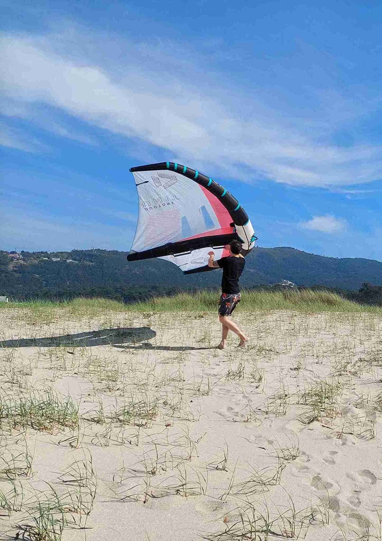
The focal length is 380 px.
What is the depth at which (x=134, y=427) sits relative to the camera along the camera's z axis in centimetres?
430

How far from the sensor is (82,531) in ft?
8.52

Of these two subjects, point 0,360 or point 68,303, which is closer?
point 0,360

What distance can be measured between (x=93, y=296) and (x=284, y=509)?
20.3 m

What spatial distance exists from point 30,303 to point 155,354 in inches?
389

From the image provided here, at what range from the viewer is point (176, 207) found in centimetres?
1011

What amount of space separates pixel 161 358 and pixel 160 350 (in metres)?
0.67

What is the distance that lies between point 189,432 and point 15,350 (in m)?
4.87

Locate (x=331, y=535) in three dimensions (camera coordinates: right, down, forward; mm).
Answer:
(978, 1848, 2646)

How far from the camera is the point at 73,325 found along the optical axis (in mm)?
11570

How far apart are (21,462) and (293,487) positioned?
2.39 metres

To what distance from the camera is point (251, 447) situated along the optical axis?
13.0 feet

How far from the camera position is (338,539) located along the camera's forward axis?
2611 millimetres

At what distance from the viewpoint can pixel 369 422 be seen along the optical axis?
459 centimetres

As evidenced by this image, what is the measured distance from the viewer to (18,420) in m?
4.16

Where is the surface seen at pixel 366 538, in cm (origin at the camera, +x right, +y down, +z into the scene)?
(120, 183, 260)

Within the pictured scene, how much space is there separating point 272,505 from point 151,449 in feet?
4.44

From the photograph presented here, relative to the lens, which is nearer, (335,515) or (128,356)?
(335,515)

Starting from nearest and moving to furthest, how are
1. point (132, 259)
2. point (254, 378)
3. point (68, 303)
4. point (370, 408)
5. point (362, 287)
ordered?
point (370, 408) < point (254, 378) < point (132, 259) < point (68, 303) < point (362, 287)

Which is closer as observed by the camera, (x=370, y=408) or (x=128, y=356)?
(x=370, y=408)

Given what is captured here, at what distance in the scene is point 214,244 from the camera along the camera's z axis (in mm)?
10484

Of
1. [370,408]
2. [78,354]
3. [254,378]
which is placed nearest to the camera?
[370,408]

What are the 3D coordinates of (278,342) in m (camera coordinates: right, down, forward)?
(2.12, 1.75, 9.21)
